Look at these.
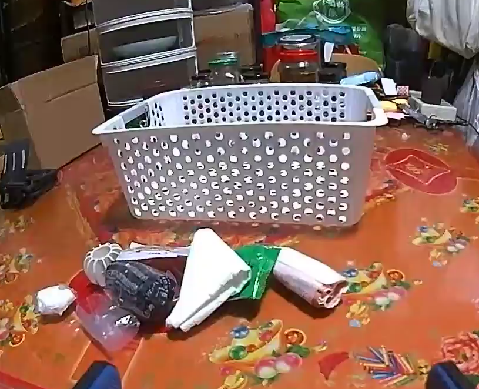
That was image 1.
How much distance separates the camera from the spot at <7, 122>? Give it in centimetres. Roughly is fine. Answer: approx. 59 cm
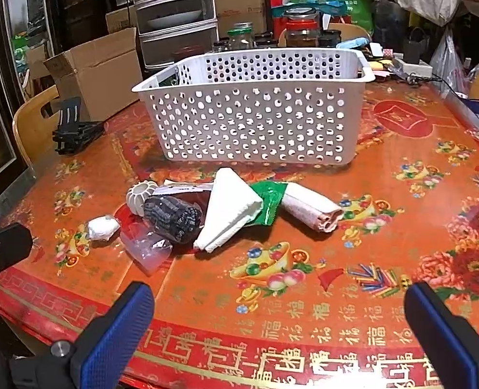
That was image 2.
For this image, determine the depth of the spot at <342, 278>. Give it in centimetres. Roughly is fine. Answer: approx. 24 cm
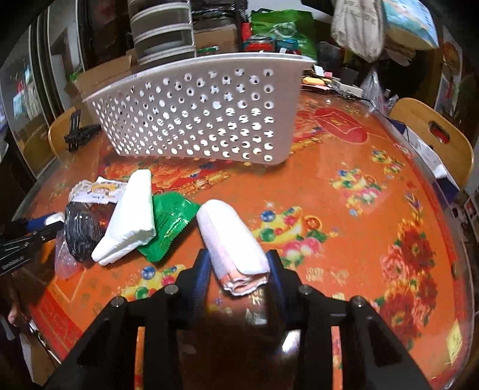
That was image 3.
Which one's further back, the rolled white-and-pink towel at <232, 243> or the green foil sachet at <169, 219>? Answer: the green foil sachet
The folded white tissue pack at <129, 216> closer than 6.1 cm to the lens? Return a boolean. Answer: false
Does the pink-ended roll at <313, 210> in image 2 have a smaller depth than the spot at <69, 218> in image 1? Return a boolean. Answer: true
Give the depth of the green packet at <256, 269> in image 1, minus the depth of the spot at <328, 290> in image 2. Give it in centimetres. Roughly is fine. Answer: 6 cm
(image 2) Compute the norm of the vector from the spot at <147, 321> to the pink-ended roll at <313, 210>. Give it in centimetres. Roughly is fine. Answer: approx. 20 cm
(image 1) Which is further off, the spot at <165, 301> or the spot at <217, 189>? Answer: the spot at <217, 189>
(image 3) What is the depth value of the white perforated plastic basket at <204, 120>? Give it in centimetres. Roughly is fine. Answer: approx. 16 cm
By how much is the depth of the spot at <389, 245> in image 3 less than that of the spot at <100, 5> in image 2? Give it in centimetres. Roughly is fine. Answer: 96 cm
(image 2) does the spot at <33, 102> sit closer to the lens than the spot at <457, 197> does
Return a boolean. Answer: false
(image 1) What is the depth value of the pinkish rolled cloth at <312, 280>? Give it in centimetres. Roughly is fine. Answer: approx. 27 cm
